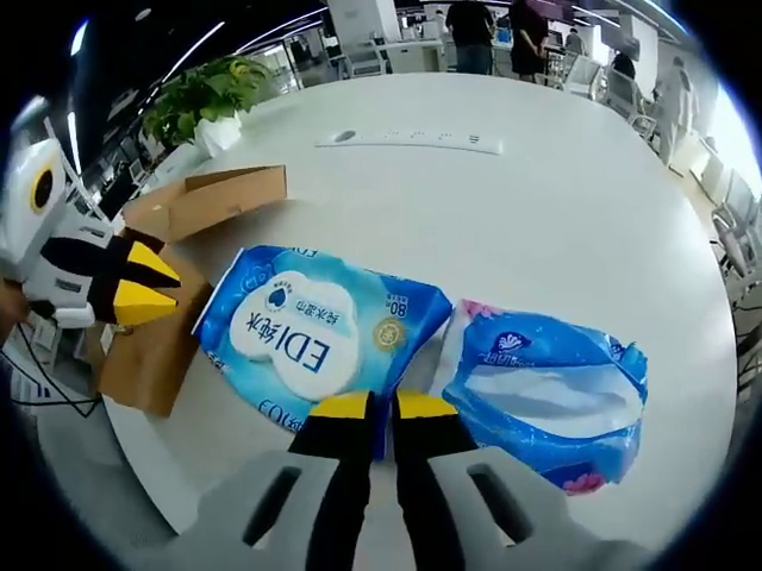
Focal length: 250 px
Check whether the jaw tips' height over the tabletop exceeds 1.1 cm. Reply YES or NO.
YES.
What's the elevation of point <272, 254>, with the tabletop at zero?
It's 3.5 cm up.
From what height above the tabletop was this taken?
The camera is at 16.3 cm.
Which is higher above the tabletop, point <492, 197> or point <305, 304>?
Point <305, 304> is higher.
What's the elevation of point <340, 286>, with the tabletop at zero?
It's 3.8 cm up.
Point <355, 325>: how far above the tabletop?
Its height is 3.8 cm.
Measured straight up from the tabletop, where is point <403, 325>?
It's 4.0 cm up.
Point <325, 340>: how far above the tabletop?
Its height is 3.7 cm.
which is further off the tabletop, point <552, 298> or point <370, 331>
It's point <370, 331>.
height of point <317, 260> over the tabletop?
Its height is 3.7 cm.
